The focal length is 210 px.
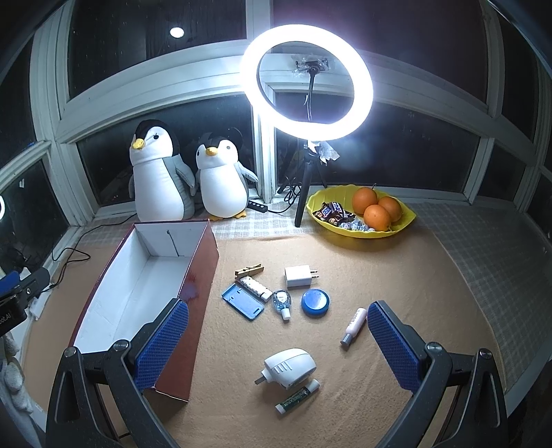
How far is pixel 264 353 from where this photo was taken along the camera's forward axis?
0.302 m

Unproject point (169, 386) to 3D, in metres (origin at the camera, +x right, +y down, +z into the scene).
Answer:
(-0.133, 0.182, 0.192)

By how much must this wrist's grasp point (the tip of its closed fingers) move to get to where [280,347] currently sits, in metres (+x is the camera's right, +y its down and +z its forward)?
(0.004, 0.135, 0.180)

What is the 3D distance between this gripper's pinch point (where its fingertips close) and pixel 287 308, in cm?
24.1

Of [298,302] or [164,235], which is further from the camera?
[164,235]

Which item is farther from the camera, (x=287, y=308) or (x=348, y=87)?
(x=348, y=87)

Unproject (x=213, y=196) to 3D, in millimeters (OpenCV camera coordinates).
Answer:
(-158, -107, 508)

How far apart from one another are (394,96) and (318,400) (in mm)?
692

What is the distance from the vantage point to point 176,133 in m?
0.503

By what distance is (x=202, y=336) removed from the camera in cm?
31.8

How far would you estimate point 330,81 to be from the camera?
0.388 m

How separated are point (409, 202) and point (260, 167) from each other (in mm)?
517

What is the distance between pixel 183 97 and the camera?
15.90 inches

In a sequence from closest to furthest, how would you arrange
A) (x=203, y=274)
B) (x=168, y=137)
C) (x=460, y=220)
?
(x=203, y=274) < (x=168, y=137) < (x=460, y=220)

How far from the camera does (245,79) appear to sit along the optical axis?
33.8 cm

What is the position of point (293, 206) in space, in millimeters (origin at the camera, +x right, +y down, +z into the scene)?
(47, -96, 609)

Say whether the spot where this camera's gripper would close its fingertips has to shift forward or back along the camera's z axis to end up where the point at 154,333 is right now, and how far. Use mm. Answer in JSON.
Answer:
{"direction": "back", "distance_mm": 55}

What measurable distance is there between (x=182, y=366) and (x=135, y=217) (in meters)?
0.556

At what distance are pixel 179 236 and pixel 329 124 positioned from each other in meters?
0.385

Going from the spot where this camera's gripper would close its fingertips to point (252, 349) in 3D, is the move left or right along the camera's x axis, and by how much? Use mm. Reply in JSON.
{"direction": "left", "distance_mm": 40}

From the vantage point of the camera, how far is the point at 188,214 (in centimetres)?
54.8

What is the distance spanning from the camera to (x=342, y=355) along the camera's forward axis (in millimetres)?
292

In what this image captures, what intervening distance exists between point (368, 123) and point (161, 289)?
688mm

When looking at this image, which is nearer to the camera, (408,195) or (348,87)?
(348,87)

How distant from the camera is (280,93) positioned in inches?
17.60

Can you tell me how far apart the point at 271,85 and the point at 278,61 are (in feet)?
0.217

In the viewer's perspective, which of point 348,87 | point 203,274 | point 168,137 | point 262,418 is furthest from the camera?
point 168,137
